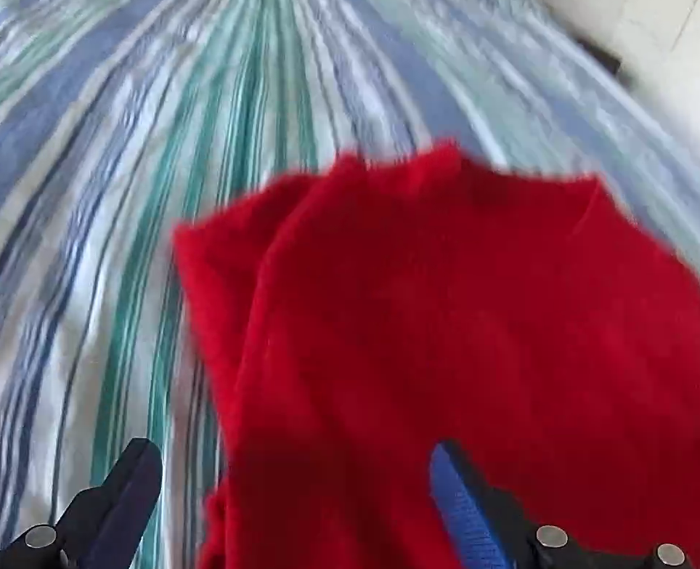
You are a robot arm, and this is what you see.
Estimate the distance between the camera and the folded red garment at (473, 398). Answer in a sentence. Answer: Along the camera's viewing axis, the folded red garment at (473, 398) is 7 inches out.
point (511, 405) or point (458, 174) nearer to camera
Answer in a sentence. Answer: Between point (458, 174) and point (511, 405), the nearer to the camera turns out to be point (511, 405).
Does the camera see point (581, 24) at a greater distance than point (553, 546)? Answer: yes
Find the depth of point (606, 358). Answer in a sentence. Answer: Point (606, 358) sits 9 inches from the camera.
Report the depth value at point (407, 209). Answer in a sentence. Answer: Judging by eye, point (407, 209) is 9 inches from the camera.
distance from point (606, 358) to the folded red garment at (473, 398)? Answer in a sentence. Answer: Point (606, 358) and the folded red garment at (473, 398) are 4 inches apart.
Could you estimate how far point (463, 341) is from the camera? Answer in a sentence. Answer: The range from the camera to point (463, 341) is 8 inches.
